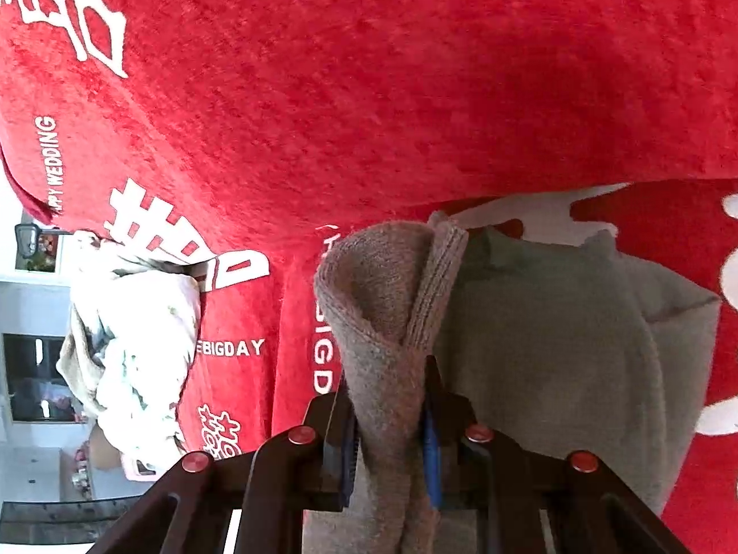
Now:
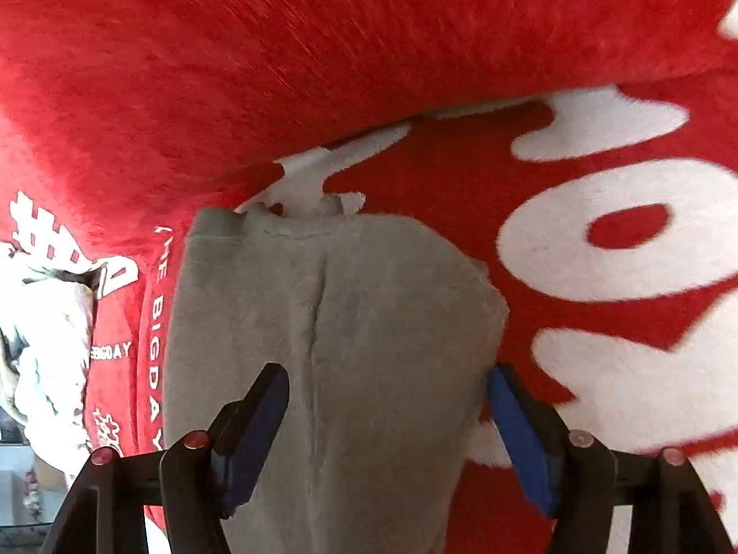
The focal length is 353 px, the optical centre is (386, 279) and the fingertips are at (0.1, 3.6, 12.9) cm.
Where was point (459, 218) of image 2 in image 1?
[691, 258]
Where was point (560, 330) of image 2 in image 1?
out of view
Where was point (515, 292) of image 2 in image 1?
[730, 315]
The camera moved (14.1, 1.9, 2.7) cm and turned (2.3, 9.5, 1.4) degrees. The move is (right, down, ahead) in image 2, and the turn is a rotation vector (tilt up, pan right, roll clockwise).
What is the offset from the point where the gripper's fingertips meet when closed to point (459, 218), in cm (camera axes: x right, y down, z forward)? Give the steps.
In image 1: (691, 258)
Lens distortion: too large to triangulate
Estimated depth ≈ 17.6 cm
Right of the camera = (x - centre x) * depth / focal length = (459 - 386) * 17.6 / 353 = 3.6 cm
Down from the camera = (y - centre y) * depth / focal length = (218 - 279) * 17.6 / 353 = -3.0 cm
From the fingertips = (right, down, depth) - fingertips = (3.6, -3.0, 17.6) - (0.1, 3.6, 12.9) = (3.5, -6.6, 4.7) cm
Between the fingers? no
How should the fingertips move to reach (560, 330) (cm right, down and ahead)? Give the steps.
In image 1: out of view, so can't triangulate
Estimated depth ≈ 13.8 cm
Right of the camera ≈ 7.5 cm
Down from the camera ≈ 2.2 cm
From the fingertips = (right, down, depth) - fingertips = (7.5, 2.2, 13.8) - (0.1, 3.6, 12.9) = (7.4, -1.4, 0.9) cm
Between the fingers? no
